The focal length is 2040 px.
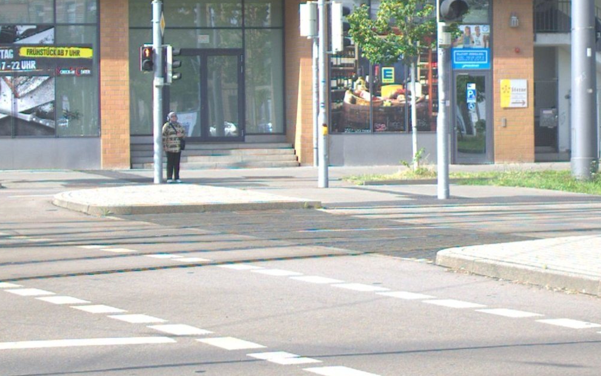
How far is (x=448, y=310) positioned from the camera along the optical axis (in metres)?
14.1

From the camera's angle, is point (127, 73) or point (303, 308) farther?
point (127, 73)

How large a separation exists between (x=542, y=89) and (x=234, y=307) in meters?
42.3

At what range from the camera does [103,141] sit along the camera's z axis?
53.6m

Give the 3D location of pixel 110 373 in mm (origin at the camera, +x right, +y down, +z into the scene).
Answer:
(-1017, 983, 10927)

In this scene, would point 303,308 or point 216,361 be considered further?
point 303,308

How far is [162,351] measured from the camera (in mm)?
11784

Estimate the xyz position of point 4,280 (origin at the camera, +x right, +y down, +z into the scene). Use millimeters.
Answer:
(-2368, 733, 16344)

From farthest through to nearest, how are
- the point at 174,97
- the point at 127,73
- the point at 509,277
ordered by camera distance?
1. the point at 127,73
2. the point at 174,97
3. the point at 509,277

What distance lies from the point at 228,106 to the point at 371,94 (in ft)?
13.6

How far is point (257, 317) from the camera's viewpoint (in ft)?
44.1

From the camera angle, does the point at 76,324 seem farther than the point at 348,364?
Yes

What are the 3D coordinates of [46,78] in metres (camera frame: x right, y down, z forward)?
(-6.64, -2.83, 53.33)

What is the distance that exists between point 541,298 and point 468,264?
96.5 inches

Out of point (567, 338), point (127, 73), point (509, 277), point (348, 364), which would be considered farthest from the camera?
point (127, 73)

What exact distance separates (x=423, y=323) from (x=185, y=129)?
32.7 metres

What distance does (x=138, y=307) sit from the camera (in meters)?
14.1

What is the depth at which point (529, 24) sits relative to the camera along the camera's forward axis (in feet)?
182

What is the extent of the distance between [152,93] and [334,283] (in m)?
40.4

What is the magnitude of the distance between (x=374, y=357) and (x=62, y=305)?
322cm

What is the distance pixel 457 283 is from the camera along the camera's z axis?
52.7 feet

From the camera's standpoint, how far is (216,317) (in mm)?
13401

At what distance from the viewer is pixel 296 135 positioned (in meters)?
56.6
